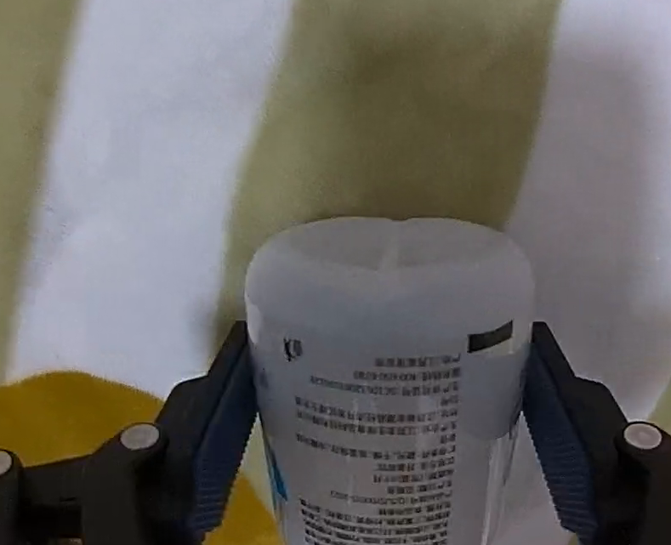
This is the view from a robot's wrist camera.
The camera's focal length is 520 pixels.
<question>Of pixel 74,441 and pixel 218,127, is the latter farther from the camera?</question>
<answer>nope</answer>
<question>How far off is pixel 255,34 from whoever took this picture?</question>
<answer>approx. 0.094m</answer>
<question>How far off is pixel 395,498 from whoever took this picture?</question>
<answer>approx. 0.091m</answer>
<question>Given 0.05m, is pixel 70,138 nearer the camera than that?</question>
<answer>nope</answer>
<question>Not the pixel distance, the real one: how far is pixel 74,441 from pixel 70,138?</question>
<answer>approx. 0.078m</answer>
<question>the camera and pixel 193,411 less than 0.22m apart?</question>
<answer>yep</answer>
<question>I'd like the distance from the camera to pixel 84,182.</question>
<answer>approx. 0.107m</answer>
